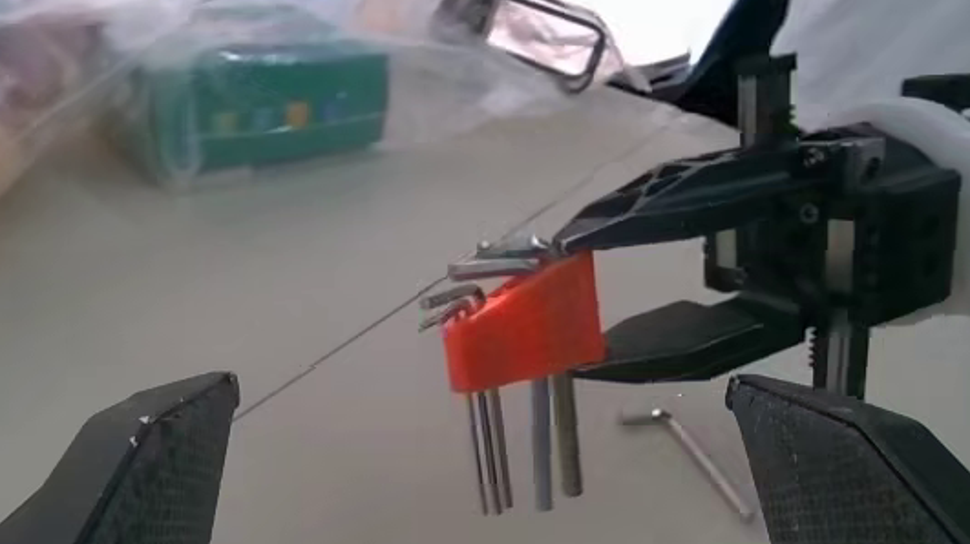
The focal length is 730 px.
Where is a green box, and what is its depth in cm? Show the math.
Position in the image: (262, 83)
Edge pixels: (110, 114), (386, 58)
Apparent span = √((386 - 110)² + (114 - 58)²) = 282 px
Physical span ≈ 19.0 cm
Distance = focal length · physical span / apparent span = 730 · 19.0 / 282 = 49.2 cm
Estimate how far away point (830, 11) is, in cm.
64.4
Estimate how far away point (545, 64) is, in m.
0.70
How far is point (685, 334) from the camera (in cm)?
19.3
